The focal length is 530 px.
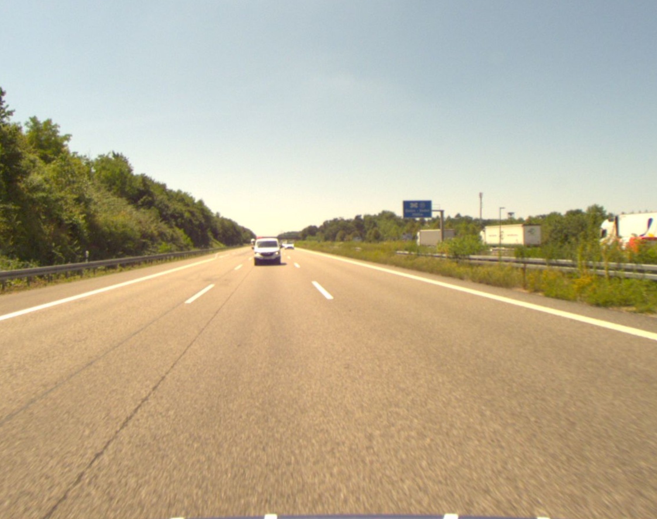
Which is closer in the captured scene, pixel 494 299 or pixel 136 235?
pixel 494 299

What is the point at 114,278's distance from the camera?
24.9 metres

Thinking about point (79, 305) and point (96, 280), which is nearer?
point (79, 305)

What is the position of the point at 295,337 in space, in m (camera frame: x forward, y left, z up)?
(9.13, 0.63, -1.33)

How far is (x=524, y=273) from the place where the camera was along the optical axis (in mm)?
15181

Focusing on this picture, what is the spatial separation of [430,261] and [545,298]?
464 inches

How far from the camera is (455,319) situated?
10.9m

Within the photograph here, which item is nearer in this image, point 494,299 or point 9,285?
point 494,299

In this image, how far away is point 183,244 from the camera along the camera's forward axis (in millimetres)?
67276

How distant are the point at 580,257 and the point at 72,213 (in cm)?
2943

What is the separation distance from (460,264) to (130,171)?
55.2 metres

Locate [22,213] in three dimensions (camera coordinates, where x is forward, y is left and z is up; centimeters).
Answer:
(2580, 1587, 238)

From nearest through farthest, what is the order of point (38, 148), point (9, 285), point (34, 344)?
point (34, 344) → point (9, 285) → point (38, 148)

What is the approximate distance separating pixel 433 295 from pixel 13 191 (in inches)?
941

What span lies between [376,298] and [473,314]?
3717 mm

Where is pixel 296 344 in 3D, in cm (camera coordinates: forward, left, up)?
(852, 56, -136)

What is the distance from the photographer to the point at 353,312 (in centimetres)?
1213

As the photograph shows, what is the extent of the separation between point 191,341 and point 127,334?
1693 mm

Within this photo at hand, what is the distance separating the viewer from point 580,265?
45.9 ft

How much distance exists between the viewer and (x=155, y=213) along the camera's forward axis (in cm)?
5907

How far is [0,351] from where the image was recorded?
815cm

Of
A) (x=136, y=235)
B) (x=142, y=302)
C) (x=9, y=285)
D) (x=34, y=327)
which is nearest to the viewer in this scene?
(x=34, y=327)

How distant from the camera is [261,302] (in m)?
14.3
